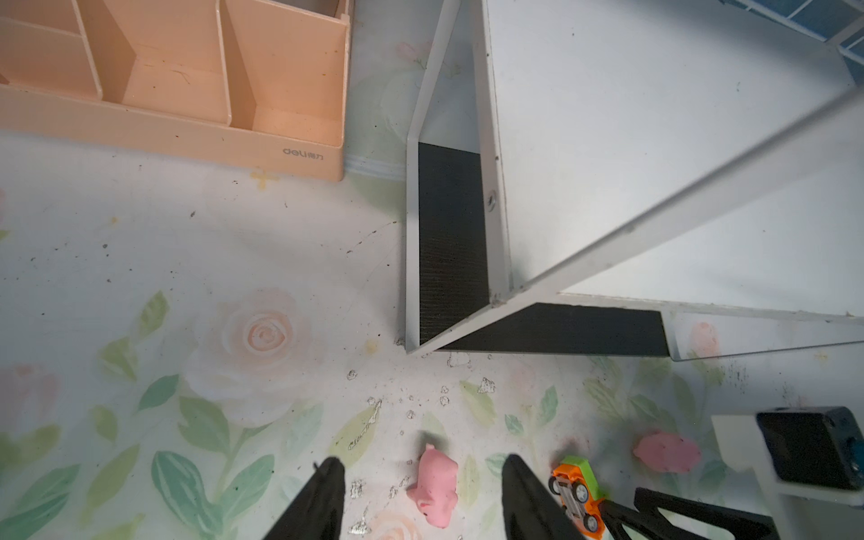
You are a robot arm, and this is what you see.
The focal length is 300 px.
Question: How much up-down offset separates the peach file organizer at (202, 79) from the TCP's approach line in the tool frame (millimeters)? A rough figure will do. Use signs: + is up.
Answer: +119

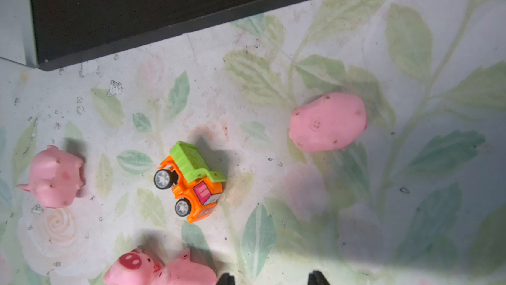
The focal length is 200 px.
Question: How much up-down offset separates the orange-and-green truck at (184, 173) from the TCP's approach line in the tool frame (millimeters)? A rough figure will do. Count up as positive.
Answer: +22

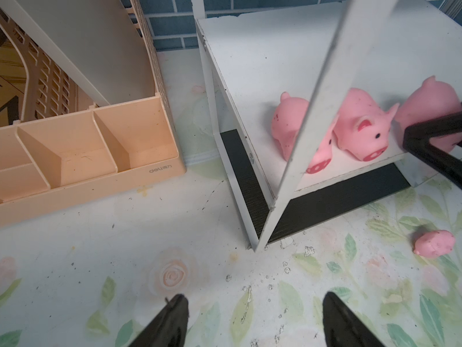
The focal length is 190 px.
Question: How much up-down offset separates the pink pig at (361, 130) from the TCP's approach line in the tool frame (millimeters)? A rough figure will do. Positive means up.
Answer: +63

